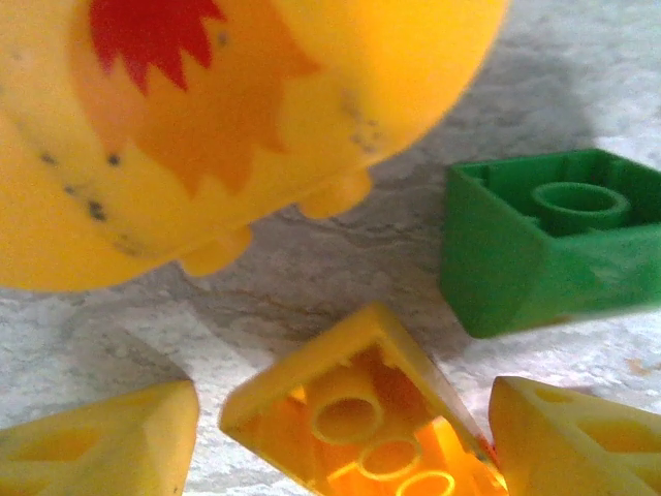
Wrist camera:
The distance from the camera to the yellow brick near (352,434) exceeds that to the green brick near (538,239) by 23 mm.
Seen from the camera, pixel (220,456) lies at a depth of 104 mm.
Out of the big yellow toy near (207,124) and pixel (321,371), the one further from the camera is pixel (321,371).
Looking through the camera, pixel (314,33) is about 33 mm away.
